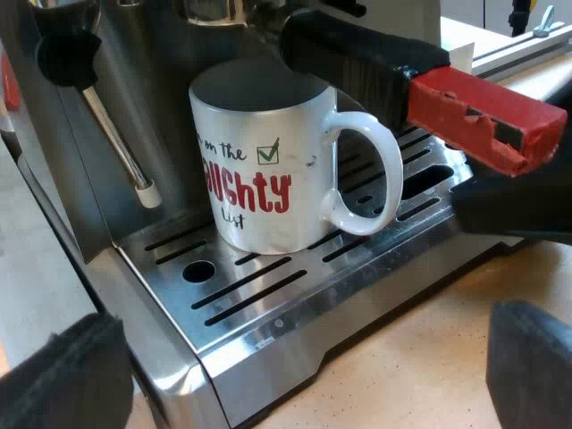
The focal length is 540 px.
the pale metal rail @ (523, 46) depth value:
63.4 cm
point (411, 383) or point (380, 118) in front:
Point (380, 118)
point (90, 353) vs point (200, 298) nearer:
Point (90, 353)
